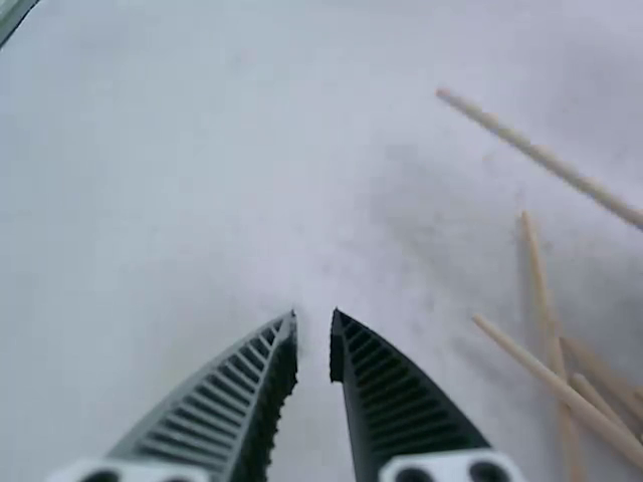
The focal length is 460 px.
What's the z-distance of the spot at <390, 110> from the camera? Reply in plain English.
Seen from the camera, the spot at <390, 110> lies at a depth of 9.8 inches.
Judging by depth only, is the spot at <479, 200> nearer to the viewer than the spot at <158, 125>? (yes/no)
yes
Determine whether the spot at <436, 344> is positioned at a distance of less than 3 inches from the camera. (yes/no)
no
At what distance from the camera does the spot at <580, 173> appear? Reply in plain English.
The spot at <580, 173> appears at a camera distance of 8.0 inches.
Check if the spot at <202, 95> is closer to camera than the spot at <112, 411>. (yes/no)
no
What's the spatial distance between the spot at <436, 344> and the spot at <158, 125>? Reply in plain English.
The estimated distance from the spot at <158, 125> to the spot at <436, 344> is 8.5 inches.
